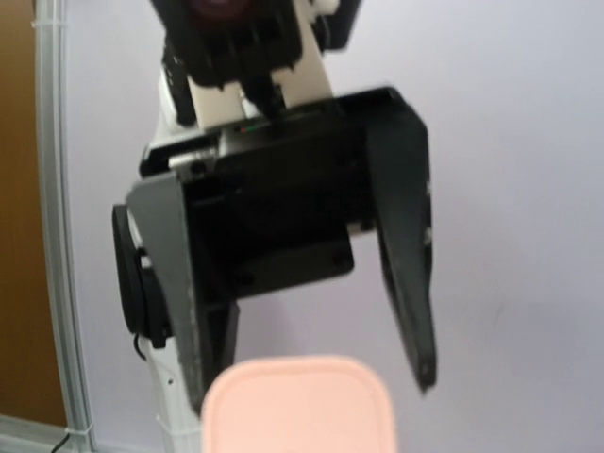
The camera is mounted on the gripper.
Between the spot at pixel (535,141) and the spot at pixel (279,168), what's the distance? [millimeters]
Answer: 522
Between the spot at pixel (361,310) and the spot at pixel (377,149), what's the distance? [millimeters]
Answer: 512
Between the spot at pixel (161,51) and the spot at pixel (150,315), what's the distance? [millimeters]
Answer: 348
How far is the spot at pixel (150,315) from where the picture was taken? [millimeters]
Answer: 424
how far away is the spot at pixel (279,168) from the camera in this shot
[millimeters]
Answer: 162
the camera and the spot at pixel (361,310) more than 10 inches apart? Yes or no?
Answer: Yes
